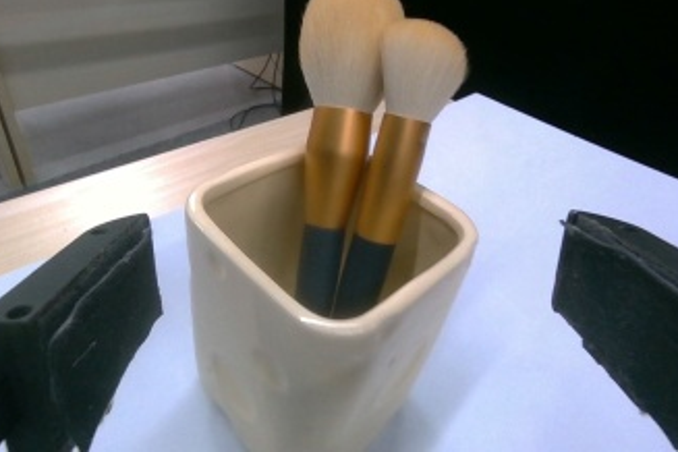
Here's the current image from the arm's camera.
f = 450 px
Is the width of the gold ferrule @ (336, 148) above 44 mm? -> No
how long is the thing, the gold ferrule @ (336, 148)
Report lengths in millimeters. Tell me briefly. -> Looks like 44 mm.
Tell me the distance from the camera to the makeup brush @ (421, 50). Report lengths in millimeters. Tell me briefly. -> 148 mm from the camera.
